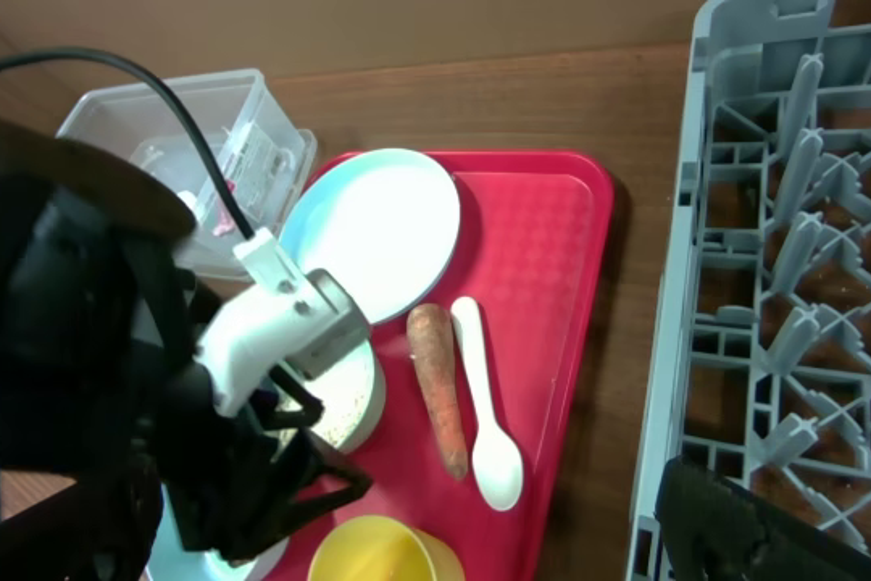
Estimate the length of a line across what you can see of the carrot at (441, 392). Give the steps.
True size ≈ 12.7 cm
Endpoints: (424, 304), (459, 480)
Apparent size = √((459 − 424)² + (480 − 304)²) = 179 px
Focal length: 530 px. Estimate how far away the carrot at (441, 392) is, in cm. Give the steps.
Depth = focal length × true size / apparent size = 530 × 12.7 / 179 = 37.6 cm
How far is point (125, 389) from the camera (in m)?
0.203
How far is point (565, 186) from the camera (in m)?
0.428
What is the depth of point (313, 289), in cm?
23.3
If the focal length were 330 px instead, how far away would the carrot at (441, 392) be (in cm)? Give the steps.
Depth = focal length × true size / apparent size = 330 × 12.7 / 179 = 23.4 cm
